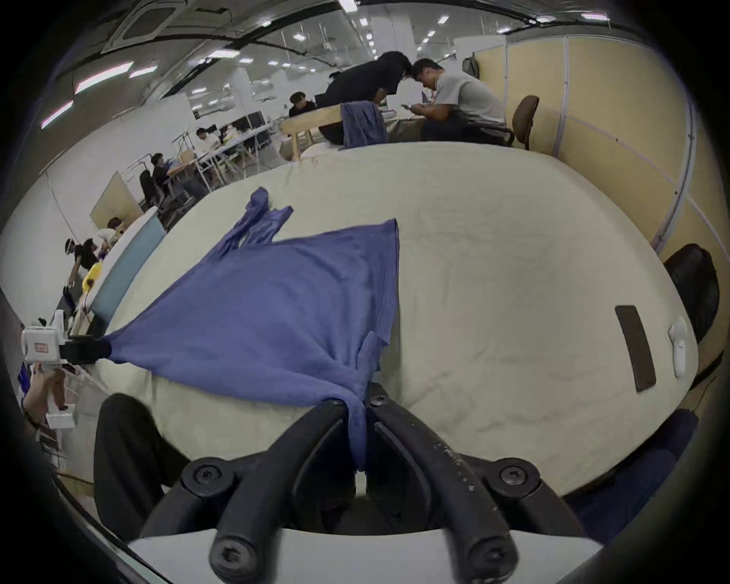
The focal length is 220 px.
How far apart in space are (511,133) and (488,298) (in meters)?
1.33

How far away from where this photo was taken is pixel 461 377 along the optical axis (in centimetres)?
21.9

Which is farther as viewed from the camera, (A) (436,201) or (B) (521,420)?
(A) (436,201)

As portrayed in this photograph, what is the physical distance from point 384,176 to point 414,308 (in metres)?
0.47

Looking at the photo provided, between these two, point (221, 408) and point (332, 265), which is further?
point (332, 265)

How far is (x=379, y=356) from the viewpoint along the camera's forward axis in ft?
0.79

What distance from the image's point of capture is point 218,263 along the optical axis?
1.437 ft

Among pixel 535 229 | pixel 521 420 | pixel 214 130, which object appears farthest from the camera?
pixel 214 130

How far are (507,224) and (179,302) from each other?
700 mm

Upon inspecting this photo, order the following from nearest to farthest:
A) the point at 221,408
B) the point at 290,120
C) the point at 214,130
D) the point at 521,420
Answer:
the point at 521,420, the point at 221,408, the point at 290,120, the point at 214,130

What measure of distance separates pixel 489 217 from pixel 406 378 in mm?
366

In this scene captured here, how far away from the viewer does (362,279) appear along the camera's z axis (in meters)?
0.32

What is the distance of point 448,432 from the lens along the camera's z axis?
184 mm

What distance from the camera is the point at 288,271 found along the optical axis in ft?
1.21

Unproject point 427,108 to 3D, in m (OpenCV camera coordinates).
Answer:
(0.397, -1.174, 1.013)

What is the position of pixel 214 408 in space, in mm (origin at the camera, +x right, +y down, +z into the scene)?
(-222, 170, 236)

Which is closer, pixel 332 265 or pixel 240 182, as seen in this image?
pixel 332 265

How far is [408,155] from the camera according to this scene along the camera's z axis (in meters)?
0.69

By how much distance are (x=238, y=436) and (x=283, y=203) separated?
0.60 metres

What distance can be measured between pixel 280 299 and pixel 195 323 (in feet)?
0.55

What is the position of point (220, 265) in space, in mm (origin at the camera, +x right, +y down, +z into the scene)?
(-339, -62, 429)

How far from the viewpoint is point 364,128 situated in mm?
884

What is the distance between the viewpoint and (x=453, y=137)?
3.380ft
